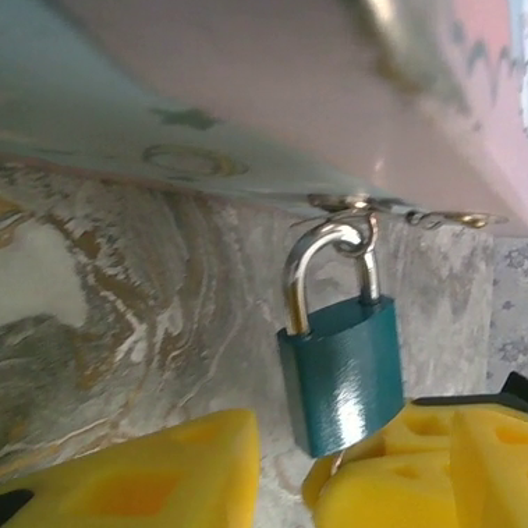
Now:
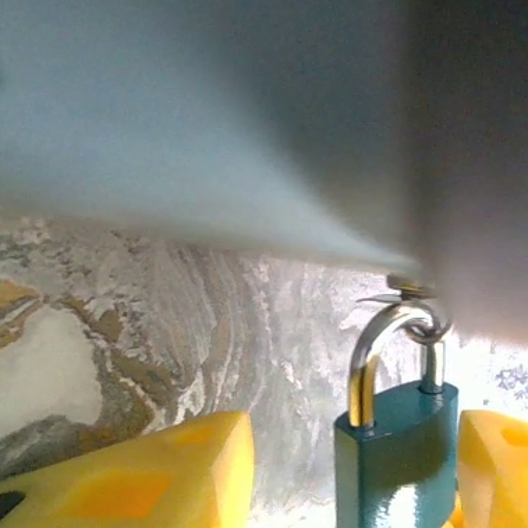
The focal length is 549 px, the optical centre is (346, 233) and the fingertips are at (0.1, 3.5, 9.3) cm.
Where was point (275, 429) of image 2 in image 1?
[255, 362]
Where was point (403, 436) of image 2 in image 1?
[338, 339]
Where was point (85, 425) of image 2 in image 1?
[73, 327]
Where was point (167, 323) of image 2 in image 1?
[142, 250]
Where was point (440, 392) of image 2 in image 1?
[377, 303]
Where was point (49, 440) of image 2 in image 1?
[42, 335]
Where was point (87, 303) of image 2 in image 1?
[67, 222]
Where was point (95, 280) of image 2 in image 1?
[73, 204]
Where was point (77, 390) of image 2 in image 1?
[63, 296]
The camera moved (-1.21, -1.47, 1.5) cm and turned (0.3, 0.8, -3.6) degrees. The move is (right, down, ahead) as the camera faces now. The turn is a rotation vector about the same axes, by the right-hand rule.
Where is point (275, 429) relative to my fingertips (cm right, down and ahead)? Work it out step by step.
In image 1: (255, 362)
Lens distortion: small
Without the rotation = (255, 362) rotated by (-0.3, -0.8, 3.6) degrees = (239, 359)
Disparity in y = 359 - 429 = -70 px
Pixels from centre = 359 - 233 = 126 px
Depth = (focal length · move down - pixels from centre · move ahead) / disparity = (549 · (-1.47) - 126 · 1.5) / (-70) = (-807.03 - 189) / (-70) = -996.03 / (-70) = 14.2 cm
Right of the camera = (x - centre x) · depth / focal length = (275 - 346) · 14.2 / 549 = -1.8 cm
Down from the camera = (y - centre y) · depth / focal length = (429 - 233) · 14.2 / 549 = 5.1 cm
Offset = (right, down, depth) - fingertips = (-1.8, 5.1, 14.2) - (0.1, 3.5, 9.3) = (-1.9, 1.6, 4.9) cm
If I closed now, would that point be between the fingertips? no
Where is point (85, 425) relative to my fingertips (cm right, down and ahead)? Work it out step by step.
In image 1: (73, 327)
Lens distortion: small
Without the rotation = (73, 327) rotated by (-0.3, -0.8, 3.6) degrees = (58, 313)
Disparity in y = 313 - 425 = -112 px
Pixels from centre = 313 - 233 = 80 px
Depth = (focal length · move down - pixels from centre · move ahead) / disparity = (549 · (-1.47) - 80 · 1.5) / (-112) = (-807.03 - 120) / (-112) = -927.03 / (-112) = 8.3 cm
Right of the camera = (x - centre x) · depth / focal length = (85 - 346) · 8.3 / 549 = -3.9 cm
Down from the camera = (y - centre y) · depth / focal length = (425 - 233) · 8.3 / 549 = 2.9 cm
Offset = (right, down, depth) - fingertips = (-3.9, 2.9, 8.3) - (0.1, 3.5, 9.3) = (-4.0, -0.6, -1.0) cm
If I closed now, would that point be between the fingertips? maybe
